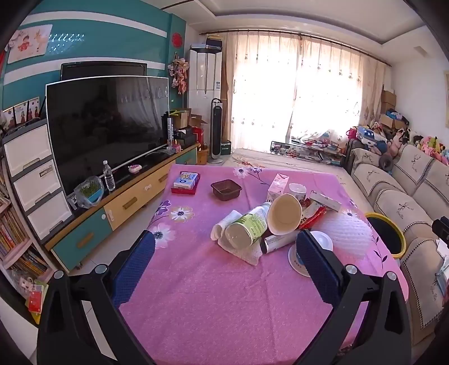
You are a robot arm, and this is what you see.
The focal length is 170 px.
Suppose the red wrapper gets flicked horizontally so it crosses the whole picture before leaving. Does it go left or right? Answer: Left
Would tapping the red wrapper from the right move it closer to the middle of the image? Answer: Yes
